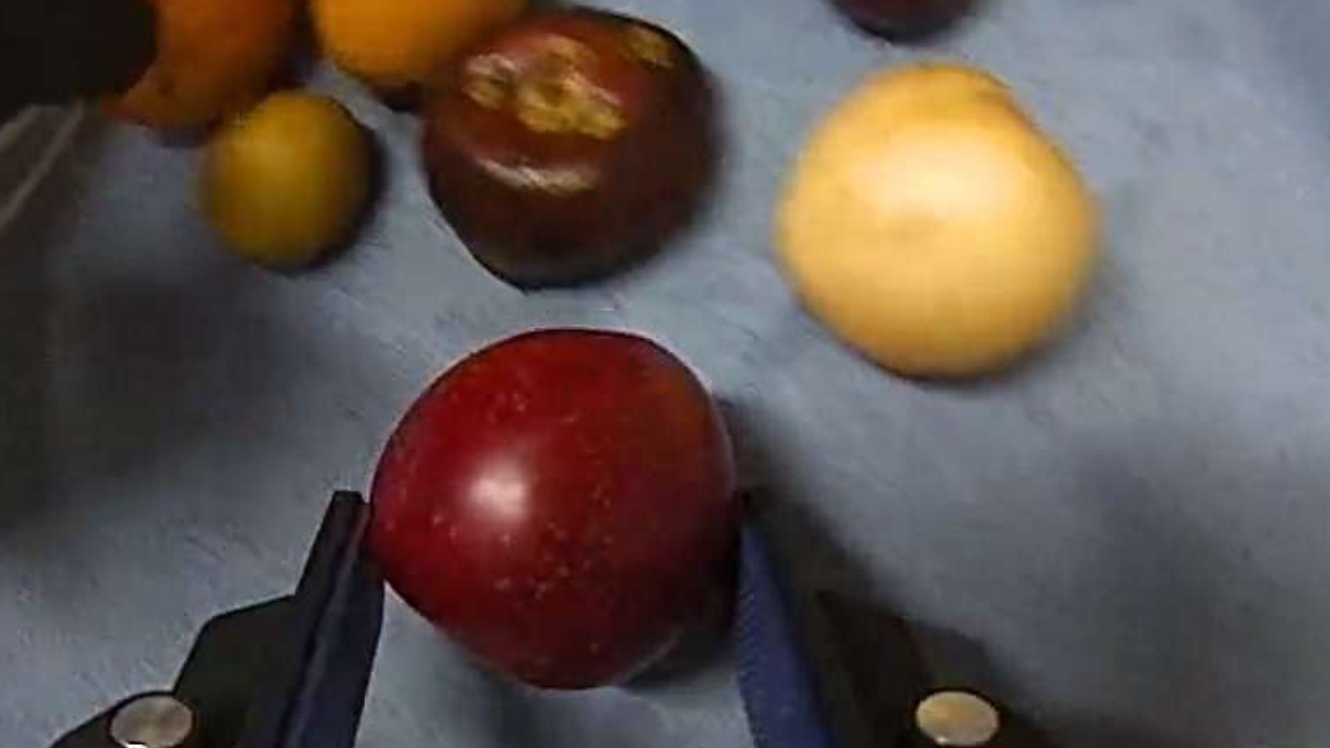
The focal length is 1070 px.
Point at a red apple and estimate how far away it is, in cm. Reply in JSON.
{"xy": [554, 495], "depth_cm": 9.9}
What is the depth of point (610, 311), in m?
0.150
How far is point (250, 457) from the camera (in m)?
0.157
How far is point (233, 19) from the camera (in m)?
0.167
